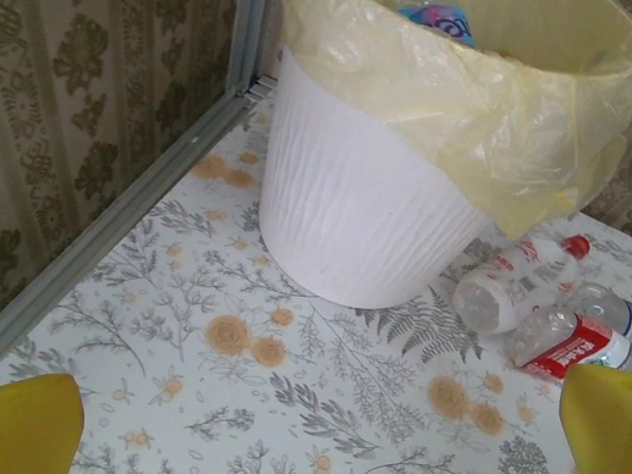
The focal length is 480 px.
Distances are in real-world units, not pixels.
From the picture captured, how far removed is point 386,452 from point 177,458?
17.3 centimetres

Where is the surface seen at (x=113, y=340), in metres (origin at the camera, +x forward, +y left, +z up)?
(0.411, 0.176, -0.089)

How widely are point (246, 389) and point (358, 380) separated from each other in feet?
0.343

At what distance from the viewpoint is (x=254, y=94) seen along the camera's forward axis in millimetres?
707

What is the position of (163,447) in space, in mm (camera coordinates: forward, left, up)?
(371, 118, -163)

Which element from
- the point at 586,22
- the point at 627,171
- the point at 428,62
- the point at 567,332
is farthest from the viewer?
the point at 627,171

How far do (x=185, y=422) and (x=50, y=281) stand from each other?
193mm

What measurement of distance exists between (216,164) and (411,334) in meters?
0.297

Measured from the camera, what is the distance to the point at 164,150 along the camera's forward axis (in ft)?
2.071

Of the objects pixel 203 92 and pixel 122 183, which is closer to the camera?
pixel 122 183

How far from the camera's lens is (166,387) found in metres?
0.399

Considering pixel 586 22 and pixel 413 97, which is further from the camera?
pixel 586 22

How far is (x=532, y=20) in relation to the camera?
436 millimetres

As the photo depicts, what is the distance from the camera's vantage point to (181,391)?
1.311 ft

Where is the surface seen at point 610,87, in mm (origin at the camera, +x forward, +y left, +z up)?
(276, -173, 88)

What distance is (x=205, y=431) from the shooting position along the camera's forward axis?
15.19 inches

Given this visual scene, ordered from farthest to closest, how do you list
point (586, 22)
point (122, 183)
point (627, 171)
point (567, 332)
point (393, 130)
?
point (627, 171) > point (122, 183) > point (567, 332) > point (586, 22) > point (393, 130)

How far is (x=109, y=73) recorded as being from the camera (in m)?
0.444

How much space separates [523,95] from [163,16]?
1.264ft

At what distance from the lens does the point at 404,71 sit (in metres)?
0.269

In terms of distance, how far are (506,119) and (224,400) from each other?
1.009 feet

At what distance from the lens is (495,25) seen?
1.512ft

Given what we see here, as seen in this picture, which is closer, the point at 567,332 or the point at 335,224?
the point at 335,224
